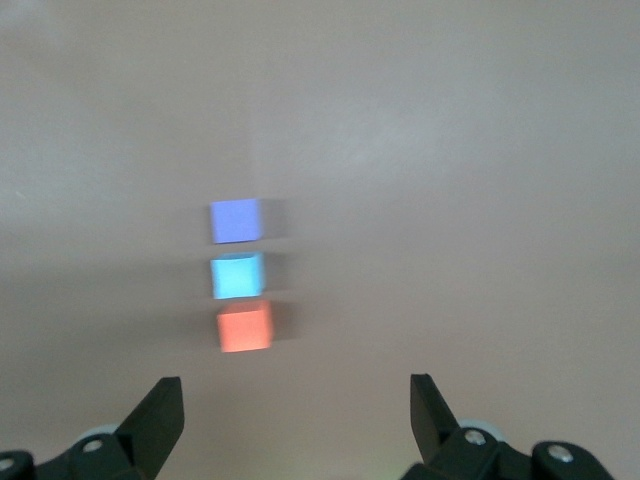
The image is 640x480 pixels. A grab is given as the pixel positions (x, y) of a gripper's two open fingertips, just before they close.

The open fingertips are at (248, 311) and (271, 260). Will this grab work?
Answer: No

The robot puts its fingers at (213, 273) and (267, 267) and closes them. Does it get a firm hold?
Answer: Yes

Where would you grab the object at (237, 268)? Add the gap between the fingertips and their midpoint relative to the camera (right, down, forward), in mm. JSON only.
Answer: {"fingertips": [[226, 249], [254, 297]], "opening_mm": 87, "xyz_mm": [-127, 50, 598]}

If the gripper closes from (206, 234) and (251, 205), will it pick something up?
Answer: No

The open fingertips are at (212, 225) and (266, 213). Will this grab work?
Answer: Yes

